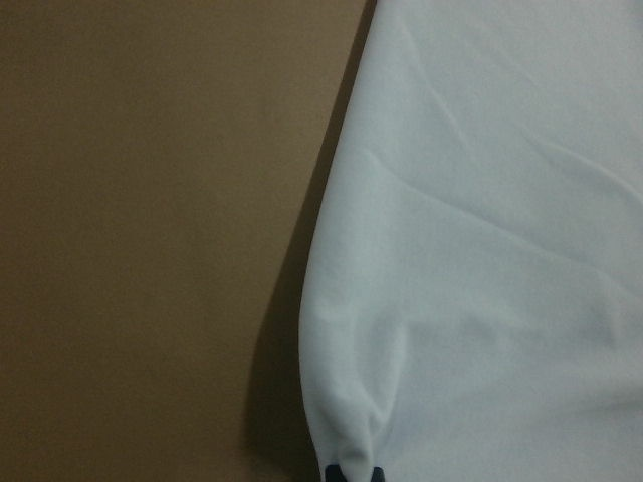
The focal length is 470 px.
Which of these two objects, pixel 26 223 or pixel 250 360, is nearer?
pixel 26 223

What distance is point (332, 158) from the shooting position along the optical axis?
0.613ft

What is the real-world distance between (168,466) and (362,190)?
0.120 metres

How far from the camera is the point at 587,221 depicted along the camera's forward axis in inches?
9.47

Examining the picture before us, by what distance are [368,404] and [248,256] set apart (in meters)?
0.067

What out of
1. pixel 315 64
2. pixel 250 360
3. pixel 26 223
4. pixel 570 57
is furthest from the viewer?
pixel 570 57

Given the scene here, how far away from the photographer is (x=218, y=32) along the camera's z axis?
175 mm

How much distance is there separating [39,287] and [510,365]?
0.611ft

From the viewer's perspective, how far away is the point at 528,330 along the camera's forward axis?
214 millimetres

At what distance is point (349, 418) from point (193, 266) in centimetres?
7.2

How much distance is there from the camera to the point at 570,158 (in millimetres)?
241

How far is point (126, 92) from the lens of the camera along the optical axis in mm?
159

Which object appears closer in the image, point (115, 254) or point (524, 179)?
point (115, 254)

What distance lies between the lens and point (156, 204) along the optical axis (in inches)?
6.23

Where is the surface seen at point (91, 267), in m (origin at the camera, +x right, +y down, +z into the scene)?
(-0.073, 0.008, 0.148)

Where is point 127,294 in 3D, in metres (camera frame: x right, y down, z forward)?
(-0.063, 0.016, 0.151)

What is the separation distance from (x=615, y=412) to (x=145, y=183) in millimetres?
240

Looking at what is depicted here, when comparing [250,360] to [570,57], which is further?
[570,57]

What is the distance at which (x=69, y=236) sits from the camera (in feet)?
0.481

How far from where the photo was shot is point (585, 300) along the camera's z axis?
0.232 meters

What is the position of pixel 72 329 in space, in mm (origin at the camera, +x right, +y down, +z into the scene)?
(-77, 27, 144)

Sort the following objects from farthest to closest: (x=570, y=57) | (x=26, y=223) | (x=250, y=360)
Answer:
(x=570, y=57)
(x=250, y=360)
(x=26, y=223)

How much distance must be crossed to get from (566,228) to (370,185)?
11.2 centimetres
